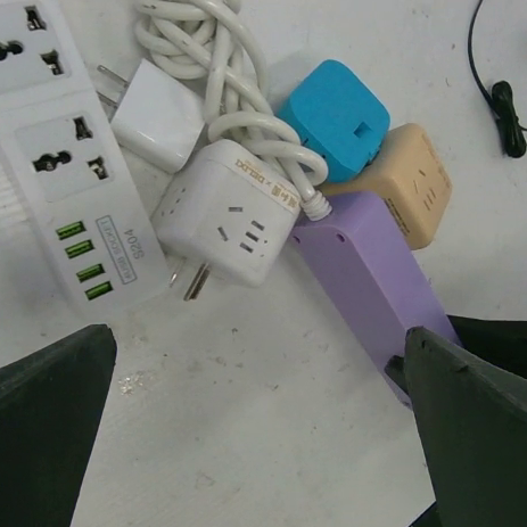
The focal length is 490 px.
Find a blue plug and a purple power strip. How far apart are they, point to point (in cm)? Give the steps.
Blue plug: at (335, 113), depth ≈ 27.4 cm
Purple power strip: at (352, 245), depth ≈ 25.1 cm
Gap in the image plane ≈ 7.5 cm
Depth gap = 27.4 - 25.1 = 2.3 cm
Distance = sqrt(gap in the image plane^2 + depth gap^2) = sqrt(7.5^2 + 2.3^2) = 7.8 cm
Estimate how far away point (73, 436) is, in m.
0.120
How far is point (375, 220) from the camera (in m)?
0.257
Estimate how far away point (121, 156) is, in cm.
24.4
